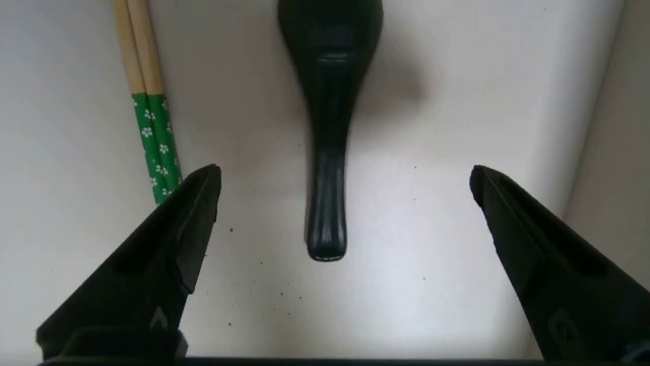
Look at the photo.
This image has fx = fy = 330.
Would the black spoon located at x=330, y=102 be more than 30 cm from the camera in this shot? nope
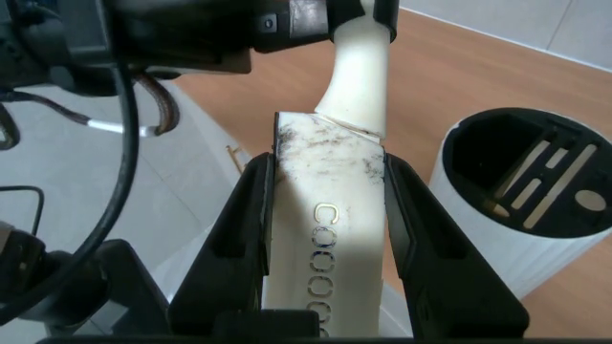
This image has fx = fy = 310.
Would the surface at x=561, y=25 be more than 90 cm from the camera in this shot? nope
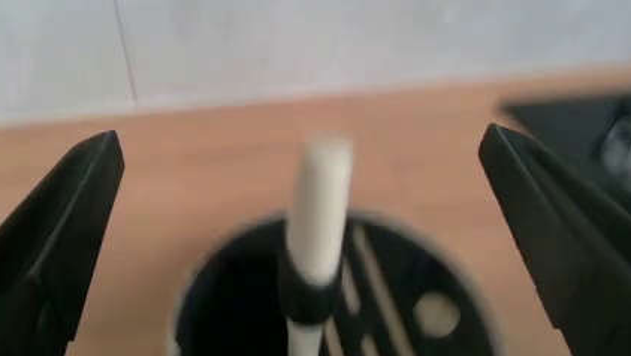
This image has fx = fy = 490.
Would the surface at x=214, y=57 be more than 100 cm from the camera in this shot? nope
